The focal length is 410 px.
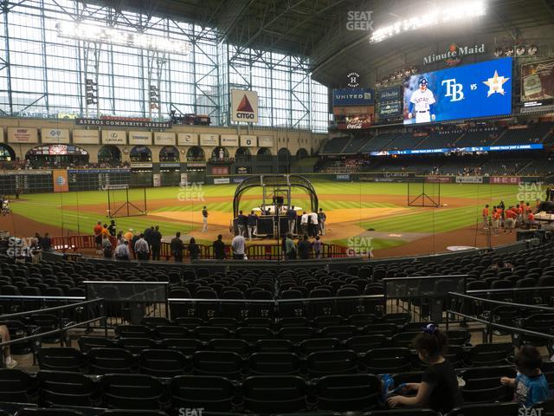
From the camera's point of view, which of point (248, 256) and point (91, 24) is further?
point (91, 24)

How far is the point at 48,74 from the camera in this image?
64.2m

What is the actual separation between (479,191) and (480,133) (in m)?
23.0

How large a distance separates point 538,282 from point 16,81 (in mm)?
72259

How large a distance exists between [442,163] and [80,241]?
65.9 m

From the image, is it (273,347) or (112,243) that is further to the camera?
(112,243)

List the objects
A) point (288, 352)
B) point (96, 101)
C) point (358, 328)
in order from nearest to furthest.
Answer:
1. point (288, 352)
2. point (358, 328)
3. point (96, 101)

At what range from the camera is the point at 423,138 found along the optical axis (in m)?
78.1

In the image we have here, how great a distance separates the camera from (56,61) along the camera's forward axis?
64.6 metres

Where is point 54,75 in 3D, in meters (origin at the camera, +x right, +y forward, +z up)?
(-34.96, 64.81, 20.78)

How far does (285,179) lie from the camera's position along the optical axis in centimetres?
2684

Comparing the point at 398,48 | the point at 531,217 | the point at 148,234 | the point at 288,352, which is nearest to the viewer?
the point at 288,352

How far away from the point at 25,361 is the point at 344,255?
15.9 m

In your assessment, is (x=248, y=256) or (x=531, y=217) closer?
(x=248, y=256)

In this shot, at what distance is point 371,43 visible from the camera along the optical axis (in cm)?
7156

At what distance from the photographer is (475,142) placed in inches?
2665

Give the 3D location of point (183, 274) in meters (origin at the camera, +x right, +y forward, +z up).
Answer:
(-3.47, 15.23, -2.45)

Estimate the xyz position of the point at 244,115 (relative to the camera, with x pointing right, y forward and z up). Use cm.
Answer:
(-330, 4184, 937)

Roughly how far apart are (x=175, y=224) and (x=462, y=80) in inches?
2073

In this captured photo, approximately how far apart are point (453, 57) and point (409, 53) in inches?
408

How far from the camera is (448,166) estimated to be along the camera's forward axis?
72.1 meters

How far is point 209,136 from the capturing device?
7812 cm

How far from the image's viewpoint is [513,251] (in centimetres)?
1997
